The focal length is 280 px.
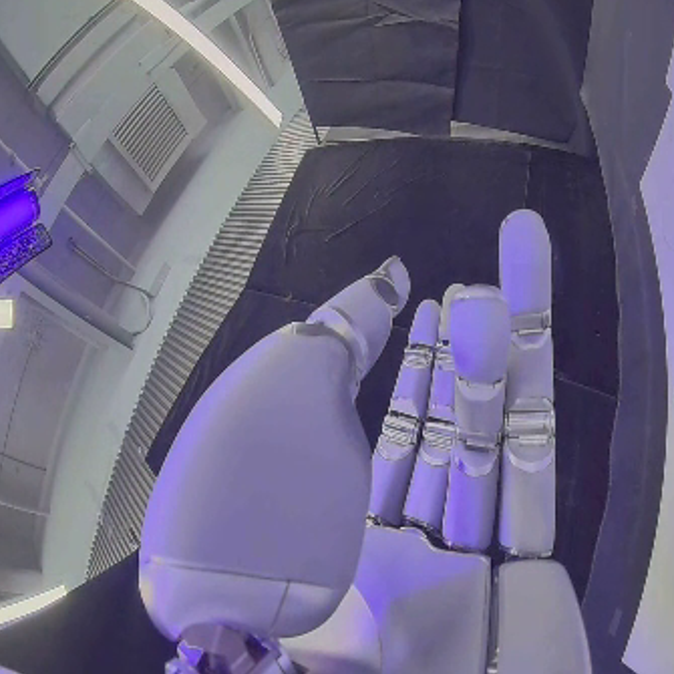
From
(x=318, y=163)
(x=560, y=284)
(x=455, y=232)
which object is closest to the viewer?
(x=560, y=284)

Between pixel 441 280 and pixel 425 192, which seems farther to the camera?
pixel 425 192

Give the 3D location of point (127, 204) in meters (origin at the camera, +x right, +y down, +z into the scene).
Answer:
(-1.384, -0.731, 1.447)

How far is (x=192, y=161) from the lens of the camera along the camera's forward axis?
1.64 metres

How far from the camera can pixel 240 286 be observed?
3.700 feet

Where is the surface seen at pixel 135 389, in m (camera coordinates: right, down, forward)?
(-1.164, 0.218, 1.322)

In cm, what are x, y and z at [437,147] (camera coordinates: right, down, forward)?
(35.6, -55.5, 87.1)

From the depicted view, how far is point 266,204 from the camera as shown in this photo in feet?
4.04

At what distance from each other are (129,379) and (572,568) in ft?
6.70

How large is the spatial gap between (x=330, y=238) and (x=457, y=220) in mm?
410

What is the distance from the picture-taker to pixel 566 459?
456 millimetres

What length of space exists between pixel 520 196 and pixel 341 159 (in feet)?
2.22

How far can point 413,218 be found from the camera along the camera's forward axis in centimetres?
80.3

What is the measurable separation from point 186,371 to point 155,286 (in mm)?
688

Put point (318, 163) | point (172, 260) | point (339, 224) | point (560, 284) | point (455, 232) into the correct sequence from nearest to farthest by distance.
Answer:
point (560, 284)
point (455, 232)
point (339, 224)
point (318, 163)
point (172, 260)

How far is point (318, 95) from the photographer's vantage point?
993mm

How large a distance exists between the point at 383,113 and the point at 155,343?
4.773 feet

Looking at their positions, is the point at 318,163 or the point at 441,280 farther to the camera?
the point at 318,163

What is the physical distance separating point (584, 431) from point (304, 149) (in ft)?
4.64

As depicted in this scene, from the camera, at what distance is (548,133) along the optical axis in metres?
0.69

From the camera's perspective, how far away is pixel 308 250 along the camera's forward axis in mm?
930

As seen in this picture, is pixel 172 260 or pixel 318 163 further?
pixel 172 260

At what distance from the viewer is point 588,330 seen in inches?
20.43
